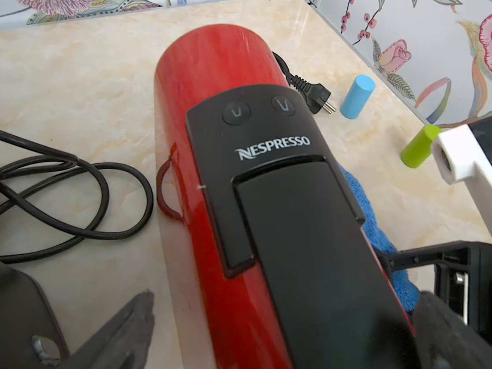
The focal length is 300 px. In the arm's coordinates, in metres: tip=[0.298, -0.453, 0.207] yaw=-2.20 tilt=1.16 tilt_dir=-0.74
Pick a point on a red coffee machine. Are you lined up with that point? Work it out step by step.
Red coffee machine: at (222, 69)
Spot straight below the gripper: (285, 310)
Error right in the picture ≈ -0.033 m
Error up in the picture ≈ 0.100 m
Picture right, in the arm's axes = (cos(yaw), sin(yaw)) = (cos(-2.20), sin(-2.20)) = (-0.589, -0.808)
Picture up, in the arm's axes = (-sin(yaw), cos(yaw)) = (0.808, -0.589)
Move = error right · picture right + error up · picture up = -0.033 · (-0.589, -0.808) + 0.100 · (0.808, -0.589) = (0.100, -0.032) m
Target = tip + move = (0.298, -0.453) + (0.100, -0.032) = (0.398, -0.485) m
Length of the move = √(0.100² + (-0.032)²) = 0.105 m
Lined up (within 0.02 m)? 0.105 ≥ 0.02, so no
